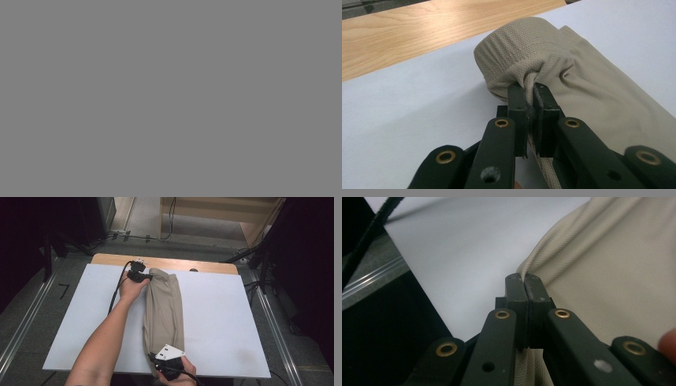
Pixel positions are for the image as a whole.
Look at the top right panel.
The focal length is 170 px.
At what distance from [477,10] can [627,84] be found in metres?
0.210

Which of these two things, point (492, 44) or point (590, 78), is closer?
point (492, 44)

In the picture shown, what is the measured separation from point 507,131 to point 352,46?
21.3cm

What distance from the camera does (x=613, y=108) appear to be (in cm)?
16.7

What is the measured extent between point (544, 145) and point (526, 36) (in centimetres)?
6.8

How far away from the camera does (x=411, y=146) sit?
0.422 ft

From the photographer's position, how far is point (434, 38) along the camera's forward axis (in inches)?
8.04

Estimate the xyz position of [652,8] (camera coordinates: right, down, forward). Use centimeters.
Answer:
(22.6, -13.5, 26.8)

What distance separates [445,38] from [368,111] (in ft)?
0.373

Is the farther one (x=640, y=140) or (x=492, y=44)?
(x=640, y=140)

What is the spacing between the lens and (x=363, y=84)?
145 mm

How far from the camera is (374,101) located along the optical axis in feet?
0.459

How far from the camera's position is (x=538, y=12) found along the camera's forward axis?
258 millimetres

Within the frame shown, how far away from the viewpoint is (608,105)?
169mm

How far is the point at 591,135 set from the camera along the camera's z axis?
2.62 inches

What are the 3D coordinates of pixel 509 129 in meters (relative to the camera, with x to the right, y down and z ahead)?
(0.000, 0.014, 0.070)

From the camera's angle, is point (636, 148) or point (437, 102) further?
point (437, 102)
